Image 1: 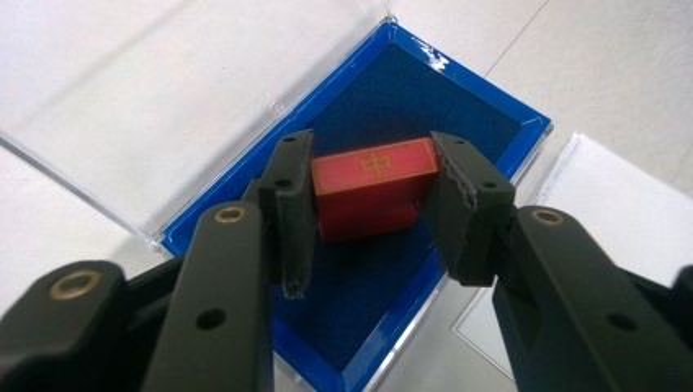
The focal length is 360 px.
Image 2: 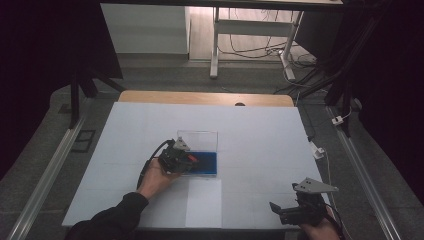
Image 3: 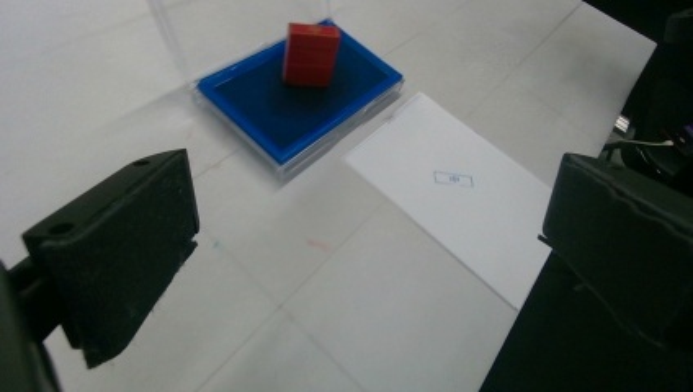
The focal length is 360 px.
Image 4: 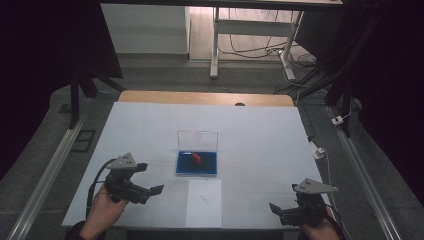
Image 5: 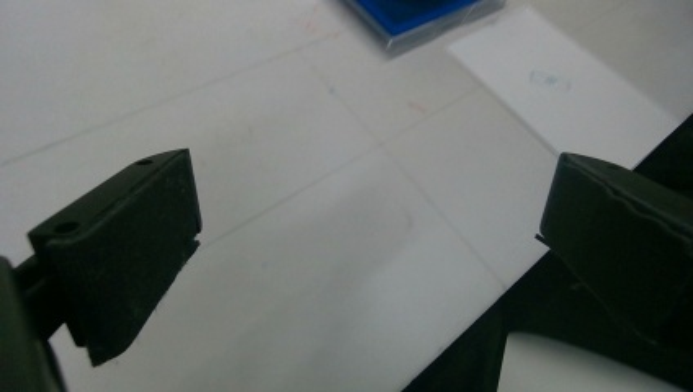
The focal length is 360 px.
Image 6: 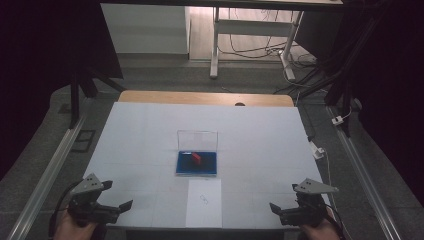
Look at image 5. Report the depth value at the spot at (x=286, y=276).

About 6.8 in.

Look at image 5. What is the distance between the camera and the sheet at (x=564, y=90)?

About 10.3 in.

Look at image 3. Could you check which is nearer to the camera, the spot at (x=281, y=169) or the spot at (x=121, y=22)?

The spot at (x=281, y=169).

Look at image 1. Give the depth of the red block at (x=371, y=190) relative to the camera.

About 3.3 in.

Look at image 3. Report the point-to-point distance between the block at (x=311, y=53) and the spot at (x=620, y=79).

About 14.5 in.

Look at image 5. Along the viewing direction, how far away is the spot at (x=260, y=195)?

About 7.5 in.

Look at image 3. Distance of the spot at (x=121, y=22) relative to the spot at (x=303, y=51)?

About 6.0 in.

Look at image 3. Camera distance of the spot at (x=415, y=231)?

About 9.1 in.

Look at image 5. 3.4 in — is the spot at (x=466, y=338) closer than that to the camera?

No.

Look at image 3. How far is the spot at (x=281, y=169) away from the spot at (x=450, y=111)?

About 6.3 in.

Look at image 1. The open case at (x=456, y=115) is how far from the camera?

About 5.7 in.

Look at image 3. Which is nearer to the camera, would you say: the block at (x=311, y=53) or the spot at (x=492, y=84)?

The block at (x=311, y=53).

